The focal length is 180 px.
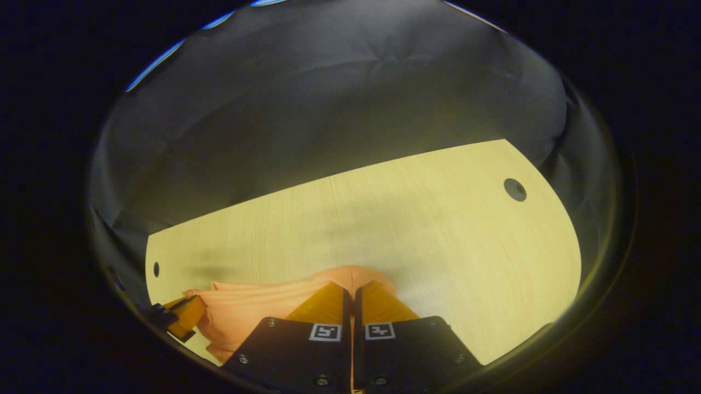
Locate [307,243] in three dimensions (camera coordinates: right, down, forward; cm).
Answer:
(-6.1, 6.7, 23.5)

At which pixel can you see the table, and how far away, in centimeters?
(437,230), 21.4 centimeters

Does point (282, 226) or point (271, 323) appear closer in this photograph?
point (271, 323)

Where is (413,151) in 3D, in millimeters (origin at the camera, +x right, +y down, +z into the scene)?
(117, -108, 304)

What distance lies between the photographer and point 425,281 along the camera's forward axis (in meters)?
0.175

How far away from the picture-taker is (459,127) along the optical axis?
26.9 cm

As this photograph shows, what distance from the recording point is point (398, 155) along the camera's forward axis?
0.307 m

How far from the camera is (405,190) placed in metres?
0.266

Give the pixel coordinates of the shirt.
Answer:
(257,312)

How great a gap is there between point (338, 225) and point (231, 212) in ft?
0.742

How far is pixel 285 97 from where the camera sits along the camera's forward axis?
0.182 meters

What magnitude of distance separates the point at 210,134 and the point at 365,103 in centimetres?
23.8

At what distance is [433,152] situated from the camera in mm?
310

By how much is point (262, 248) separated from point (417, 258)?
0.723 feet

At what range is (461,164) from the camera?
281mm

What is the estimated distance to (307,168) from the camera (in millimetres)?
288

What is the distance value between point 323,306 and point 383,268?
118 millimetres

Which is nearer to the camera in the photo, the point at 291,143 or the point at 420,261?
the point at 420,261

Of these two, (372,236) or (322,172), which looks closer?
(372,236)
